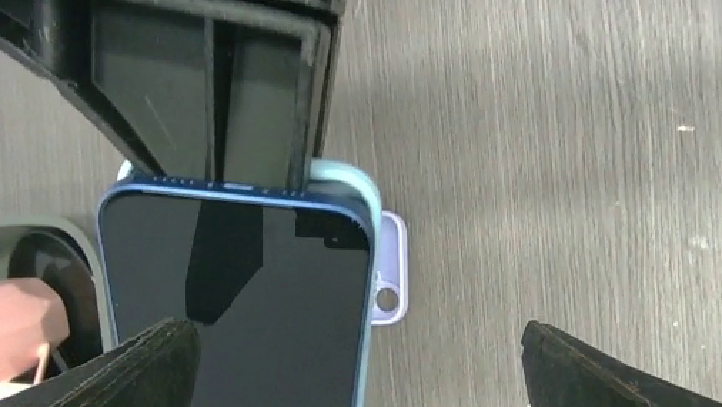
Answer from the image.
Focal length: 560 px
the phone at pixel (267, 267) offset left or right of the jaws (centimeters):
left by 2.4
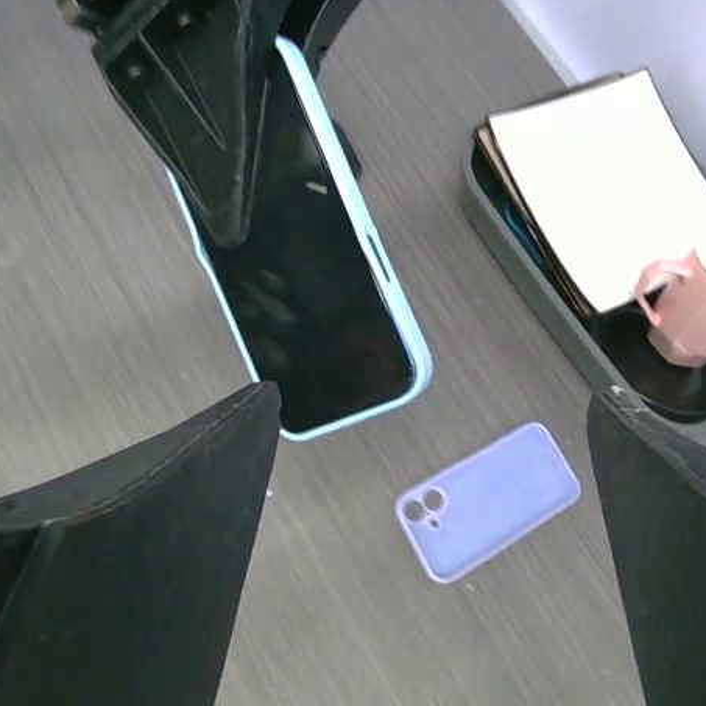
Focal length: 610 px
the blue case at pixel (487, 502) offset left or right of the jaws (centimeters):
right by 3.9
